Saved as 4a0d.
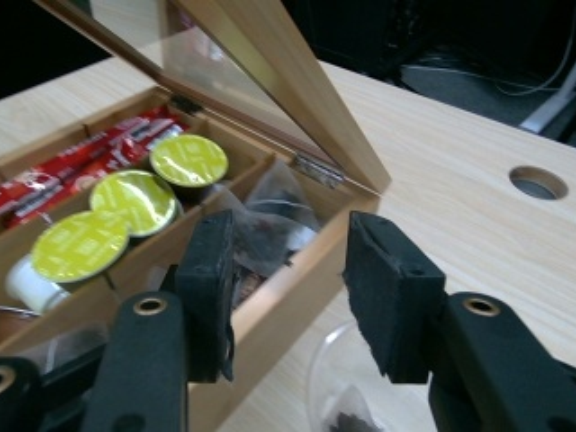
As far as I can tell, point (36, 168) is 24.9cm from the camera.
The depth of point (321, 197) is 26.5cm.
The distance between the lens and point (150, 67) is 31.1cm.
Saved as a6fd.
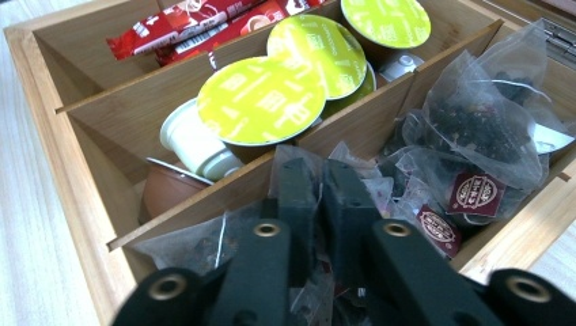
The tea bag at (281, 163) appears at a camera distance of 10.9cm.
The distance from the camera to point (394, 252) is 6.0cm.
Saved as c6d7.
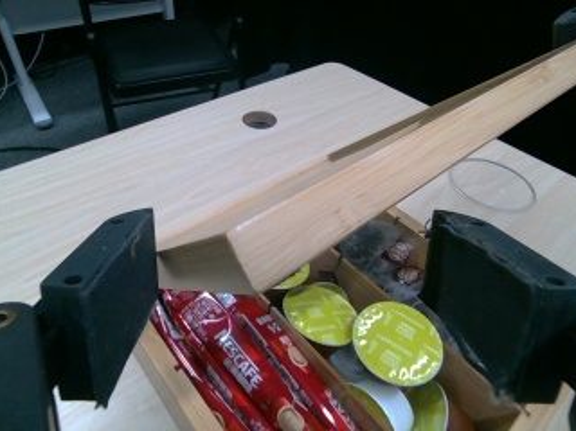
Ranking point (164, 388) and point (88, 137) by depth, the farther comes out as point (88, 137).
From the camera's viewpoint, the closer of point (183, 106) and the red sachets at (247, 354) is the red sachets at (247, 354).
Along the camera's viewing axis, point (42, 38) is 180.6cm out.
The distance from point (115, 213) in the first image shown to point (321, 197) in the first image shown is 13.3cm.
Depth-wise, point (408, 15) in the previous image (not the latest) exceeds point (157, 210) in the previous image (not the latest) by 3.6cm.
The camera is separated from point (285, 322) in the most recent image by 24.8cm.
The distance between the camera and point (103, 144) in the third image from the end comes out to 27.2cm.
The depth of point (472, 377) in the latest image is 24.2cm.
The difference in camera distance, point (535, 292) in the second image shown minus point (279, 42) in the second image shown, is -9.8cm.
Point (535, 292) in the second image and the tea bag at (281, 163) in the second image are 7.7cm apart.
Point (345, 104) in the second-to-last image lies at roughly 14.6cm from the camera.
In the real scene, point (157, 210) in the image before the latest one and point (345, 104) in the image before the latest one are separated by 10.1cm, point to point.
